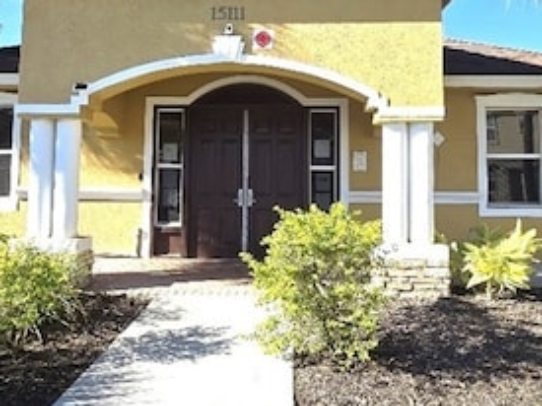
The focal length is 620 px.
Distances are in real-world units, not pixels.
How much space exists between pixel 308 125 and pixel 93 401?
252 inches

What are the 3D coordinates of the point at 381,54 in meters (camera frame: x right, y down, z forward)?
(1.39, -1.90, 7.70)

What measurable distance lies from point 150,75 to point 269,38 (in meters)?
1.61

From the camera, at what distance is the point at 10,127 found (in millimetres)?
10400

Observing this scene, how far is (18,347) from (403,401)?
3.31 metres

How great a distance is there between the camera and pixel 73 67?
25.5 ft

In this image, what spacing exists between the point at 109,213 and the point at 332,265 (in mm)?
5985

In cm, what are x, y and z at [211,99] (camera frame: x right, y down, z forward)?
(-98, -173, 1005)

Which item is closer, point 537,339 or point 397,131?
point 537,339

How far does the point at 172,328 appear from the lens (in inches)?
248

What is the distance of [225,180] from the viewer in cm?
1015

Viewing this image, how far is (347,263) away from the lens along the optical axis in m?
5.18

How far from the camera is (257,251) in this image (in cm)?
1007

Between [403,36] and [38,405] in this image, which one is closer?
[38,405]

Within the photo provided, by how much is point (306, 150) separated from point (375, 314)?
512 centimetres

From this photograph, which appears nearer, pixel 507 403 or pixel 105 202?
pixel 507 403

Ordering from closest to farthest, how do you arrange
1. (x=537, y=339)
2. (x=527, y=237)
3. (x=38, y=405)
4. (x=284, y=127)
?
(x=38, y=405)
(x=537, y=339)
(x=527, y=237)
(x=284, y=127)

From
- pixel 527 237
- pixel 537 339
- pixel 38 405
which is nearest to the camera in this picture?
pixel 38 405

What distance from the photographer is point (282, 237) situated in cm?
521

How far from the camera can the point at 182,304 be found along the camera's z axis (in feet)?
23.4

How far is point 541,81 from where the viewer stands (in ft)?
31.8

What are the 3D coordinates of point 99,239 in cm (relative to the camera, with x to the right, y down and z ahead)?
(-281, 56, 1021)

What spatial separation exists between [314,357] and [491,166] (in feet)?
20.4
